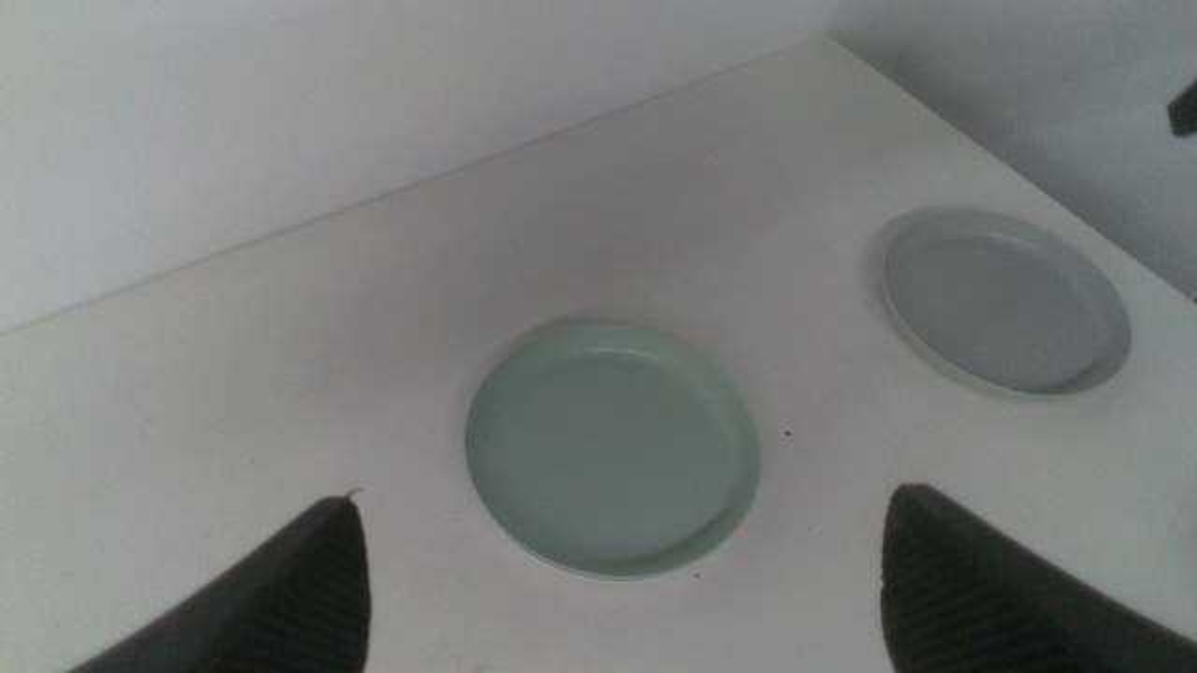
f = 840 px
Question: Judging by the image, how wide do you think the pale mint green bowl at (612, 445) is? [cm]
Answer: I'd estimate 18.2 centimeters.

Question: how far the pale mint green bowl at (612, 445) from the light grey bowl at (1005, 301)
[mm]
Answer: 330 millimeters

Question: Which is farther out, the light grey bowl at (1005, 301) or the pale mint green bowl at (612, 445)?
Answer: The farther one is the light grey bowl.

